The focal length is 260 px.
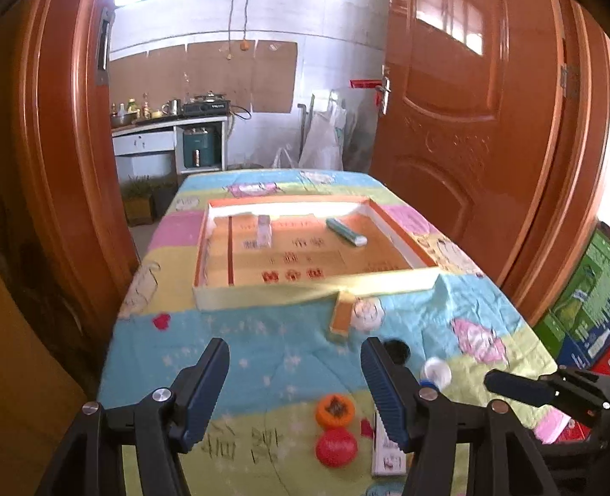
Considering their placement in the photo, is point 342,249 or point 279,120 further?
point 279,120

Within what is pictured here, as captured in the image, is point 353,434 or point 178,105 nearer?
point 353,434

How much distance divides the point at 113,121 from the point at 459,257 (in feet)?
6.726

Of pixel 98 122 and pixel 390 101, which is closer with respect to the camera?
pixel 98 122

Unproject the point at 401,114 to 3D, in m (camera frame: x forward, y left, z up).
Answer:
(0.932, -0.399, 0.560)

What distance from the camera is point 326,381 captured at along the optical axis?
0.204 metres

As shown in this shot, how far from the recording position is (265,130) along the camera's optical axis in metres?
2.006

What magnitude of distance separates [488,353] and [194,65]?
236.8 cm

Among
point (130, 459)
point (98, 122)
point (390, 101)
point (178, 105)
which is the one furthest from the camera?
point (178, 105)

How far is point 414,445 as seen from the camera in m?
0.056

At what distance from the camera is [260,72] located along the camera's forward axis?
1.762m

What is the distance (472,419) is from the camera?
0.191 feet

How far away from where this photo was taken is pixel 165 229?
15.38 inches

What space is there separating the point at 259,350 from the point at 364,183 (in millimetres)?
591

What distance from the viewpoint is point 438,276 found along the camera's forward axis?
34.9 cm

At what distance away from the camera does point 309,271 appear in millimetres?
328

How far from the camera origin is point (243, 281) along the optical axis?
30.0 cm

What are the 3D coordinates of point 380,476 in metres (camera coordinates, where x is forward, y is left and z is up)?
(0.131, -0.058, -0.164)

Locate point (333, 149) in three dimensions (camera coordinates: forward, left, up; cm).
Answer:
(151.5, -17.3, 60.6)

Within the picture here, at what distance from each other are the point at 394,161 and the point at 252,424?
1.097 metres

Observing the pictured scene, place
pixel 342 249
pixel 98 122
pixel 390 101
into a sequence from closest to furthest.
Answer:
1. pixel 98 122
2. pixel 342 249
3. pixel 390 101

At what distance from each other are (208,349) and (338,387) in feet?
0.480

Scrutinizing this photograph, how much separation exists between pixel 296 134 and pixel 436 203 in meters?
1.587
